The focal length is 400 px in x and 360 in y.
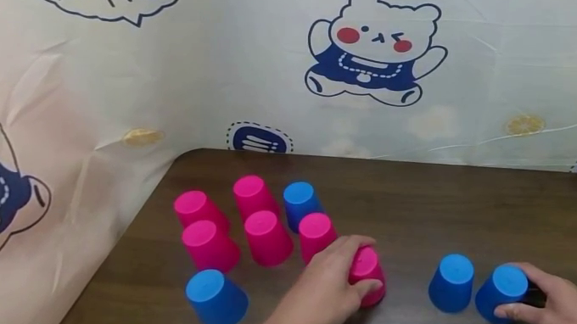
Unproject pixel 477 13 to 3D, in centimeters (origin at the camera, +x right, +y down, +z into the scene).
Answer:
(21.5, -19.2, 41.4)

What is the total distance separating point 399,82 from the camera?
0.55 m

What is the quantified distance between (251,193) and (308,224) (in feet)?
0.38

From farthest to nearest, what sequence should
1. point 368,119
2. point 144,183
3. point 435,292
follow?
1. point 144,183
2. point 368,119
3. point 435,292

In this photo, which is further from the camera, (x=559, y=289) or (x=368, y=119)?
(x=368, y=119)

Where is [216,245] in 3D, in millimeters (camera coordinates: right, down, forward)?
(-92, 124, 610)

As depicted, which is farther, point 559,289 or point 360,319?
point 360,319

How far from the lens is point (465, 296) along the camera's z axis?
0.52 metres

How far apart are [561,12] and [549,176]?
389 millimetres

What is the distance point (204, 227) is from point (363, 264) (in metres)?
0.23

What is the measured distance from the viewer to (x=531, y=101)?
50.6 centimetres

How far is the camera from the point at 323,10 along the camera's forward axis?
48.6cm

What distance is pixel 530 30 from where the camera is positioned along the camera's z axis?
408 millimetres

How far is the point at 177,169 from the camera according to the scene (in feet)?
2.74

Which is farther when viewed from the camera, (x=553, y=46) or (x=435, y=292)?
(x=435, y=292)

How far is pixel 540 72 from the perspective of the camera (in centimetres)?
45.8

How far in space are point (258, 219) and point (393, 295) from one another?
0.723ft

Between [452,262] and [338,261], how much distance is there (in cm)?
15.0

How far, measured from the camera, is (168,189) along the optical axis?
0.79 m

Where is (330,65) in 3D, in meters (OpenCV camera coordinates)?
(0.057, -0.152, 0.561)

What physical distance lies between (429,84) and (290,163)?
0.33m

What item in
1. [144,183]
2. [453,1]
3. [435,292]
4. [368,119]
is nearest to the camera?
[453,1]

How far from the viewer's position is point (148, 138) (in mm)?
745
